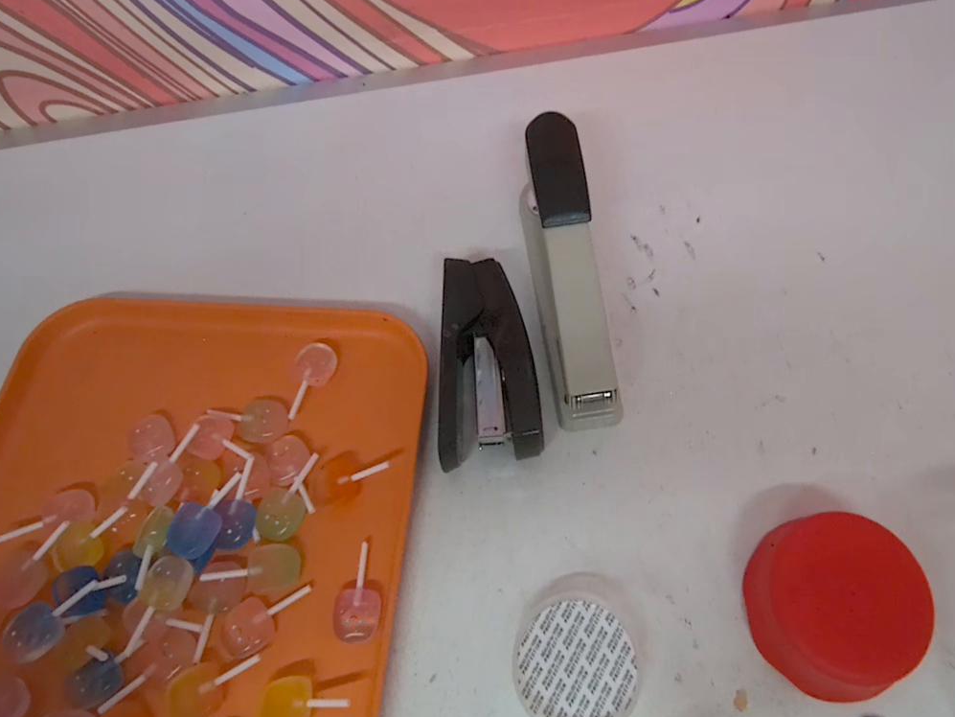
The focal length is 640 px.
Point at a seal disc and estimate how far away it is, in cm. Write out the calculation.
Pixel: (578, 655)
Endpoints: (518, 677), (636, 660)
Span in pixels = sqrt((636 - 518)**2 + (677 - 660)**2) = 119 px
Real span ~ 5.2 cm
Distance = focal length * real span / span in pixels = 640 * 5.2 / 119 = 28.0 cm
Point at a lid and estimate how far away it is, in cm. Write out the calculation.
Pixel: (836, 604)
Endpoints: (762, 654), (912, 554)
Span in pixels = sqrt((912 - 762)**2 + (654 - 554)**2) = 180 px
Real span ~ 7.3 cm
Distance = focal length * real span / span in pixels = 640 * 7.3 / 180 = 26.0 cm
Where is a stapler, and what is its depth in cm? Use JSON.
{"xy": [488, 370], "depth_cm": 31.8}
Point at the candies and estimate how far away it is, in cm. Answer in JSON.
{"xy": [181, 542], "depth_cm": 29.5}
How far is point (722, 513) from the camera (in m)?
0.31
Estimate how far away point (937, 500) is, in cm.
30.6
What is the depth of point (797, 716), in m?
0.27
